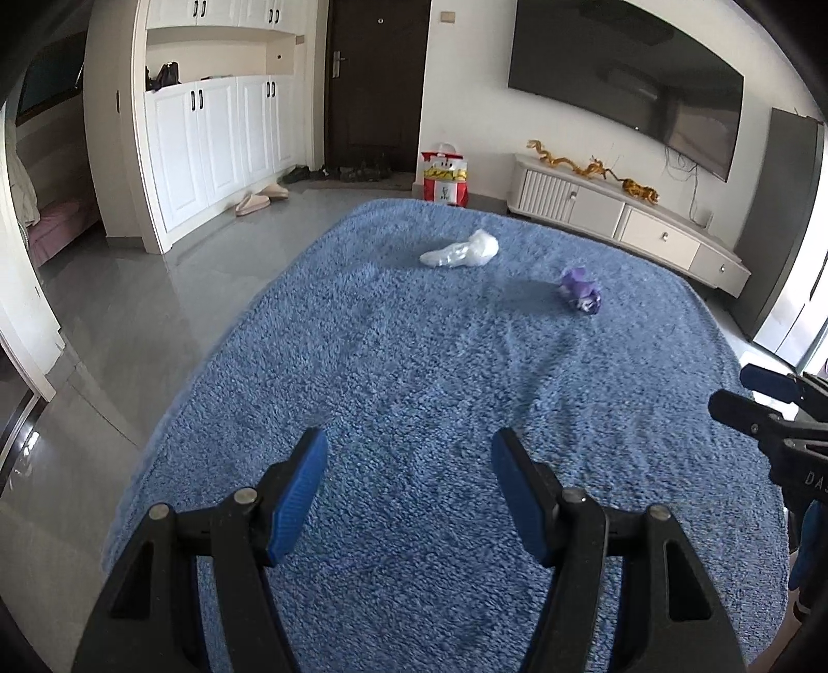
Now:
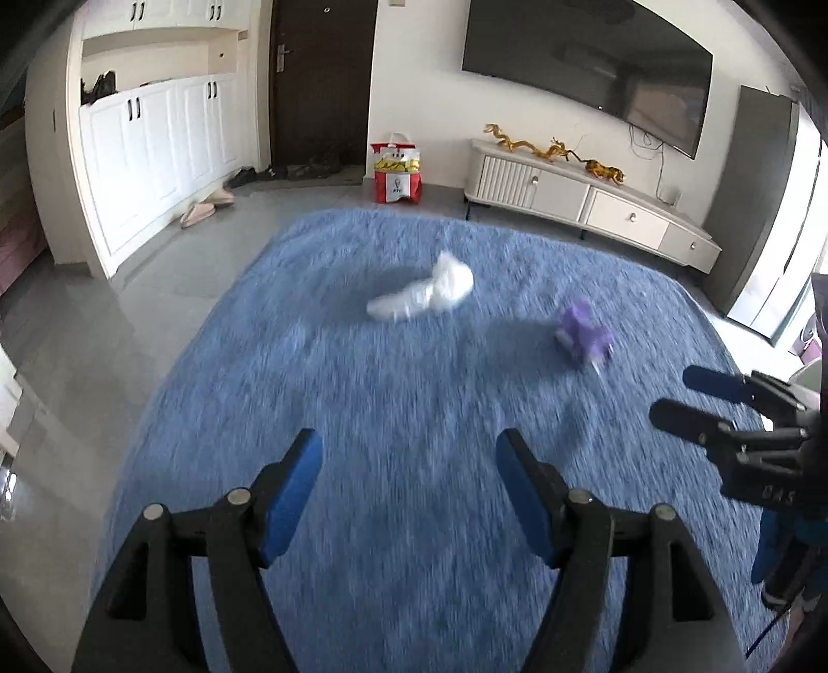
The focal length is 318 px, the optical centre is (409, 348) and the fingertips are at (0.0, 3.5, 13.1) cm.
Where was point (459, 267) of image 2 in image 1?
[489, 238]
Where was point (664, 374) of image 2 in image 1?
[652, 333]
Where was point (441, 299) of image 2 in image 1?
[474, 257]
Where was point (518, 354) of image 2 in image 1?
[528, 299]
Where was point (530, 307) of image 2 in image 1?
[542, 273]
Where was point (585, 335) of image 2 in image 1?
[579, 287]
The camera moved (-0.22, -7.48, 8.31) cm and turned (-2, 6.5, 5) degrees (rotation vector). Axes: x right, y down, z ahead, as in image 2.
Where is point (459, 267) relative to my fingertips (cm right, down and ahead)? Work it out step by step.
Same point in image 1: (489, 238)
Lens distortion: too large to triangulate
Depth: about 25.0 cm
Right of the camera: about 4.0 cm
Down from the camera: about -6.6 cm
Offset = (right, down, depth) - fingertips = (4.0, -6.6, 25.0) - (0.0, 3.5, 13.1) = (4.0, -10.1, 11.9) cm
Between the fingers? no
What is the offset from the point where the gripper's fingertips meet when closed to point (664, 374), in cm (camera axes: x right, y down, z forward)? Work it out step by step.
Same point in image 1: (652, 333)
Lens distortion: too large to triangulate
Depth: about 22.9 cm
Right of the camera: about 24.1 cm
Down from the camera: about 2.4 cm
Offset = (right, down, depth) - fingertips = (24.1, 2.4, 22.9) - (0.0, 3.5, 13.1) = (24.1, -1.1, 9.8) cm
Between the fingers? no
